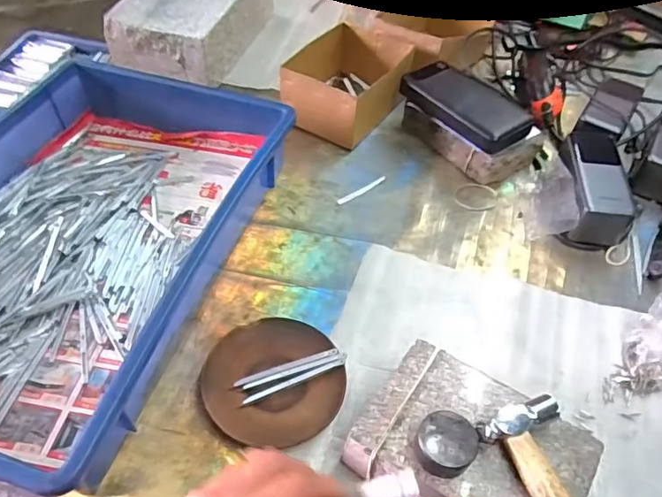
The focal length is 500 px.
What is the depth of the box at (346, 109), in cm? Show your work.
Edge pixels: (288, 59), (396, 105)
Physical span ≈ 15.1 cm
Span in the image = √((396 - 288)² + (105 - 59)²) = 117 px
Depth = focal length × physical span / span in the image = 500 × 15.1 / 117 = 64.5 cm
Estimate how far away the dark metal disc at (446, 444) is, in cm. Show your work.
Edge pixels: (446, 409), (446, 478)
Physical span ≈ 4.5 cm
Span in the image = 478 - 409 = 69 px
Depth = focal length × physical span / span in the image = 500 × 4.5 / 69 = 32.6 cm
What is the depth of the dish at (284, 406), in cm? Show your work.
Edge pixels: (198, 382), (346, 382)
Physical span ≈ 12.4 cm
Span in the image = 346 - 198 = 148 px
Depth = focal length × physical span / span in the image = 500 × 12.4 / 148 = 41.9 cm
